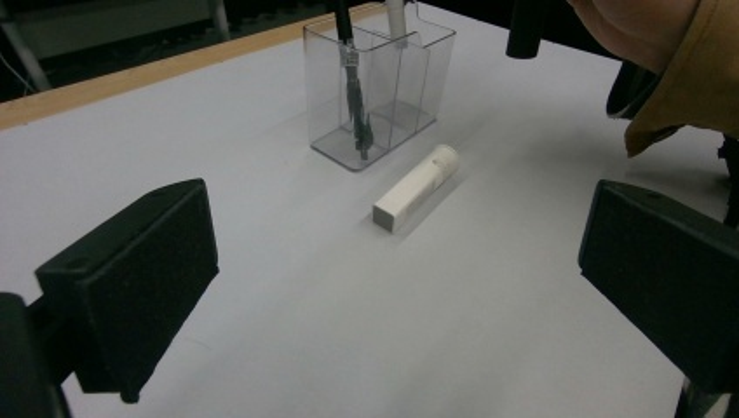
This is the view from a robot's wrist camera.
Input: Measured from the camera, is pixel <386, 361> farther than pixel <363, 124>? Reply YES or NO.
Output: NO.
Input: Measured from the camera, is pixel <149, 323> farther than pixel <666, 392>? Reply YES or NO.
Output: NO.
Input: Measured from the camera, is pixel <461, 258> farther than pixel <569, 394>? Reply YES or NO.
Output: YES.
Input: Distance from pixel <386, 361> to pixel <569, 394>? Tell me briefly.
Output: Roughly 9.5 centimeters in a straight line.
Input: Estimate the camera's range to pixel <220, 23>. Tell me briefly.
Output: 169.1 centimeters or so.
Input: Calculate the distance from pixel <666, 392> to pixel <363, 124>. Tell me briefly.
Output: Somewhere around 24.3 centimeters.
